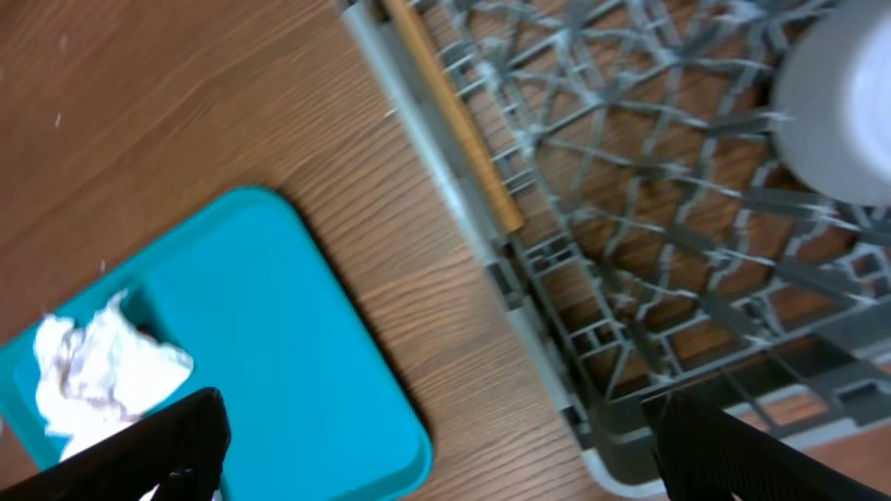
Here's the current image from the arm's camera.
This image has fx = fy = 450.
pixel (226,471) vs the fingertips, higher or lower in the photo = Lower.
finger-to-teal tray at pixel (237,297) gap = 36 cm.
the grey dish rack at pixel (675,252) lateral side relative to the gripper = Right.
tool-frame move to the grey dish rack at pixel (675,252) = Right 17 cm / down 7 cm / forward 22 cm.
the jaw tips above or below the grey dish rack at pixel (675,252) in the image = Below.
